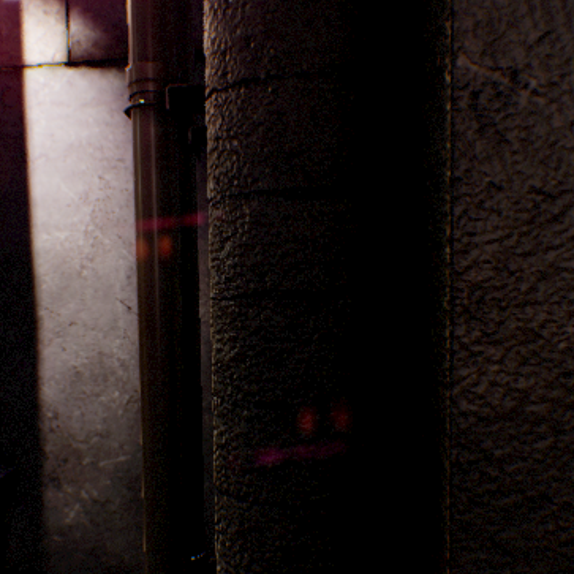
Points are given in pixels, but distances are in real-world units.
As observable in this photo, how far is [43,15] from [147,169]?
9.84 feet

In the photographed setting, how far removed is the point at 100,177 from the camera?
13.8 ft

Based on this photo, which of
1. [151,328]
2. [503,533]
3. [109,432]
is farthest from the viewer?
[109,432]

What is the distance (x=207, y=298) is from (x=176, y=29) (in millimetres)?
2075

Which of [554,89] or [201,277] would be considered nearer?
[554,89]

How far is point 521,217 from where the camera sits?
5.01ft

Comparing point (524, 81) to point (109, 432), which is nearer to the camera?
point (524, 81)

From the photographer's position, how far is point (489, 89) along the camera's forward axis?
5.02 feet

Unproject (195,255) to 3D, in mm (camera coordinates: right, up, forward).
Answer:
(-534, 168, 2816)

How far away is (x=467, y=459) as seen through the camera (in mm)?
1515

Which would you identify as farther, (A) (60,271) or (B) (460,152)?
(A) (60,271)

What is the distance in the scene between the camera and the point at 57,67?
4214 mm

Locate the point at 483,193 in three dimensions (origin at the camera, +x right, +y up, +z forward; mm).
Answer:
(534, 253, 1525)

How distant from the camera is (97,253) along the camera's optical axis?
421cm

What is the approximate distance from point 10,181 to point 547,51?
4.11 m

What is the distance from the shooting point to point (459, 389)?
152cm

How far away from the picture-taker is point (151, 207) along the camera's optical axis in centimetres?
222

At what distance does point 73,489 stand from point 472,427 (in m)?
3.86

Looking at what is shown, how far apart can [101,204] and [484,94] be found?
3.44 metres

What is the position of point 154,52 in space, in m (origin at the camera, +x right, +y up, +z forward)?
(-0.60, 1.02, 2.24)

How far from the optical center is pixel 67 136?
166 inches

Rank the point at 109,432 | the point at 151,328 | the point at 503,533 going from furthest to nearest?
1. the point at 109,432
2. the point at 151,328
3. the point at 503,533

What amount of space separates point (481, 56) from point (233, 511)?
1.76 meters
